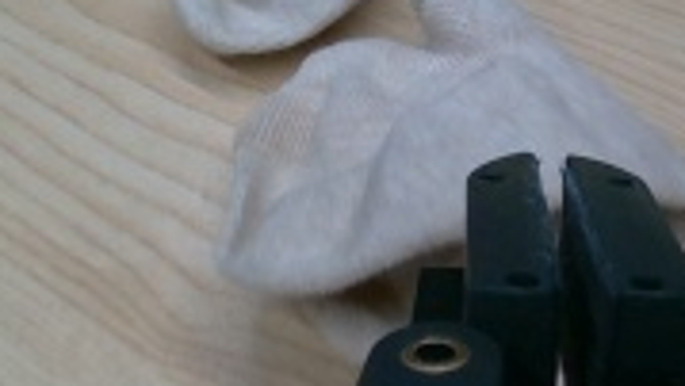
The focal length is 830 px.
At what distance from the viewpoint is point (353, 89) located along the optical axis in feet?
0.564

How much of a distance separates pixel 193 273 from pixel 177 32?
78mm

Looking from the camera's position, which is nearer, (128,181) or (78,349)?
(78,349)

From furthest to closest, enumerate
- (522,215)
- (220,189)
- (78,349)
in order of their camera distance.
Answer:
(220,189) > (78,349) > (522,215)

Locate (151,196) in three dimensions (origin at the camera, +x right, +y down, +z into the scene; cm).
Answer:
(-4.2, 0.1, 19.6)

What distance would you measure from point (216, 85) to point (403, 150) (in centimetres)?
8.4

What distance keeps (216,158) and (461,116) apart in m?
0.071

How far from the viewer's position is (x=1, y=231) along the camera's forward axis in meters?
0.196

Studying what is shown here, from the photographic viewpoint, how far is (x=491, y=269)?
7.7cm

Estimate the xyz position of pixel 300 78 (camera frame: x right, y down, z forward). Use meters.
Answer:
(-0.008, -0.025, 0.184)

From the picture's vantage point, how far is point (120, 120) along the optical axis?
0.697 feet

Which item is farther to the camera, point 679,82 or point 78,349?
point 679,82

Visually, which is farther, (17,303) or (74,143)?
(74,143)

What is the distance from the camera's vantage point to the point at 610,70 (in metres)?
0.204

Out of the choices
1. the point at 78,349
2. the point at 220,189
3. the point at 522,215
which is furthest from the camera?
the point at 220,189

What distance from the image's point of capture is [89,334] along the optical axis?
0.578 ft

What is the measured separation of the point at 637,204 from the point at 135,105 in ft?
0.506

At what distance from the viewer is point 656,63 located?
0.204m

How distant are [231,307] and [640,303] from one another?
4.58 inches

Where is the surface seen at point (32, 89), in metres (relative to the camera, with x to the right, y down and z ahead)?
(-0.076, -0.026, 0.223)

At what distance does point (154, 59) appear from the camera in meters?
0.225

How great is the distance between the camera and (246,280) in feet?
0.510
